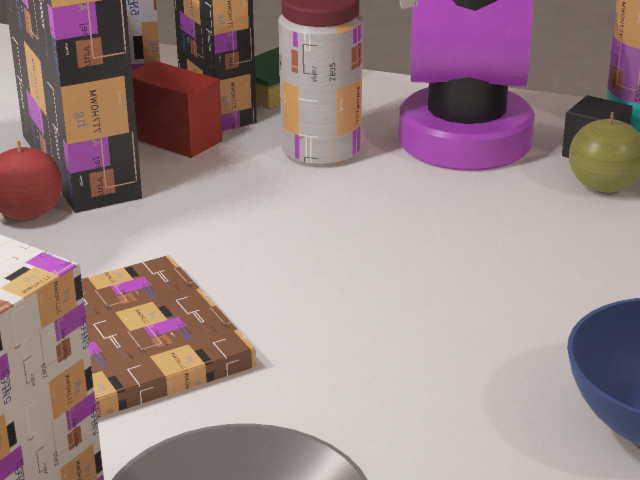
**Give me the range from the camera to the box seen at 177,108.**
About 1160 mm

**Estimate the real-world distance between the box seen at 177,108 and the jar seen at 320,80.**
About 136 mm

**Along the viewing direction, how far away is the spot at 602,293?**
About 975 mm

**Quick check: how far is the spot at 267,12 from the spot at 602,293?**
About 3176 mm

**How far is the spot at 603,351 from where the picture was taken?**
About 864 mm

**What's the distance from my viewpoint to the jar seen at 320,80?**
About 1114 mm

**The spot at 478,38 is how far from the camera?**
About 1104 mm

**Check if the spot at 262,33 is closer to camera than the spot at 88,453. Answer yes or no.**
No

